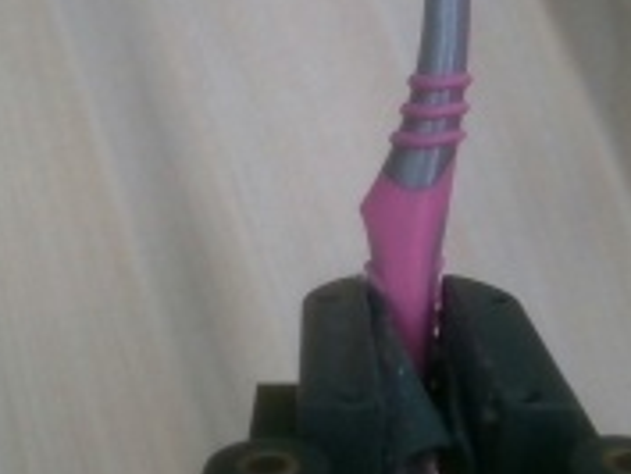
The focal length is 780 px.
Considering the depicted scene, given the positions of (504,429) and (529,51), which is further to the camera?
(529,51)

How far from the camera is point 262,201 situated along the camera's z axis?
196mm

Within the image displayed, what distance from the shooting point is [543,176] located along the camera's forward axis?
20.8cm

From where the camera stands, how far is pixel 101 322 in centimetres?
18.4

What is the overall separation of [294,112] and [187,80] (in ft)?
0.093

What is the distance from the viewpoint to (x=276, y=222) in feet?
0.641

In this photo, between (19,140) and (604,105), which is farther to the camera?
(604,105)

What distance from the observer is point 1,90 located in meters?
0.195

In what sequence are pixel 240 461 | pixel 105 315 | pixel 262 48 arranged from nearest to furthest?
pixel 240 461 → pixel 105 315 → pixel 262 48

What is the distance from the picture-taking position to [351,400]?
7.6cm

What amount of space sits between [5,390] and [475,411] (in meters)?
0.132

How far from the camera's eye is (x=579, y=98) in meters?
0.215

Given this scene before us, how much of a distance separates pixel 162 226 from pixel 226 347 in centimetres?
3.4

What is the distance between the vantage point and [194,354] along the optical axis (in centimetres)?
18.4

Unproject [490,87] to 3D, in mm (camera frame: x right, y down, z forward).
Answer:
(48, -40, 213)

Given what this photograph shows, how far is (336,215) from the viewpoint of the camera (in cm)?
19.8

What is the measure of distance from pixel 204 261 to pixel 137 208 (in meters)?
0.021

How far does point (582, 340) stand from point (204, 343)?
0.096 meters

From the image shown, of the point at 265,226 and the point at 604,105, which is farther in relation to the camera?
the point at 604,105

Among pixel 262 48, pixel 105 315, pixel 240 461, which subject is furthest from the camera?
pixel 262 48

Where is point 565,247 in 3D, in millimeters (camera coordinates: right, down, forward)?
(66, 3, 203)

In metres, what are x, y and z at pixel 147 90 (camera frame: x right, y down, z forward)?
(-0.042, -0.037, 0.200)
